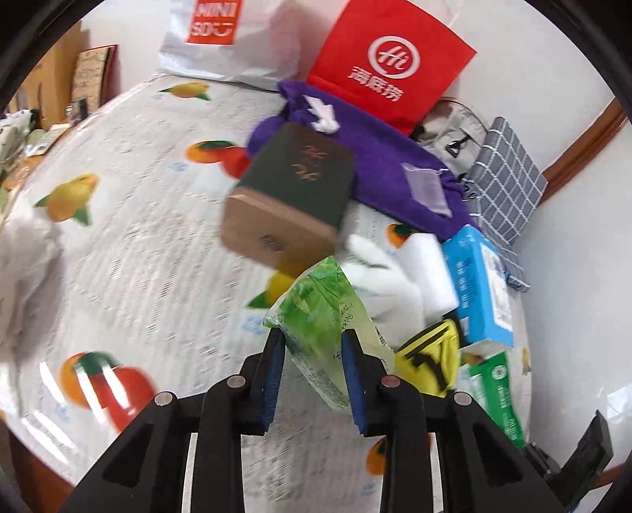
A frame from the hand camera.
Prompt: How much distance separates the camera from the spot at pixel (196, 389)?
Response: approximately 13.4 centimeters

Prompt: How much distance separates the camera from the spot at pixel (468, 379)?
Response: approximately 23.5 centimeters

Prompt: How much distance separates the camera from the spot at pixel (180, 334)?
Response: approximately 14.4 centimeters

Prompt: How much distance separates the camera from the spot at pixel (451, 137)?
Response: approximately 38.2 centimeters

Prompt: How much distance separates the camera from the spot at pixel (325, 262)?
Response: approximately 13.5 centimeters

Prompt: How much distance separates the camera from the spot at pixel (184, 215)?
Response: approximately 18.2 centimeters

